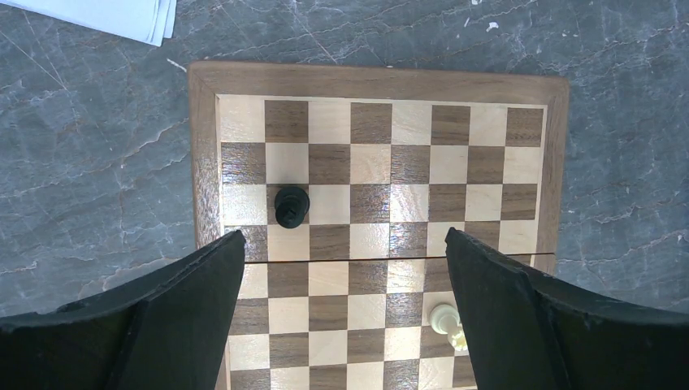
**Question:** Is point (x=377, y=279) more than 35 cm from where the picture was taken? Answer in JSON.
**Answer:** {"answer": false}

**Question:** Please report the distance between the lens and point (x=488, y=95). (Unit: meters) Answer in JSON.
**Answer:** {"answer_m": 0.269}

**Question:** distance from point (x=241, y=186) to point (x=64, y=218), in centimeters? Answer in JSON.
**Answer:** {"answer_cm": 14.1}

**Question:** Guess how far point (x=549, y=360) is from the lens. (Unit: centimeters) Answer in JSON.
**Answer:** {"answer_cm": 7.4}

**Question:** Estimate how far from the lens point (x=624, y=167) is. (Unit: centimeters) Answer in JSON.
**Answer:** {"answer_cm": 32.1}

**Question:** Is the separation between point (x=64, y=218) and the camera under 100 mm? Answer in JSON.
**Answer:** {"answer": false}

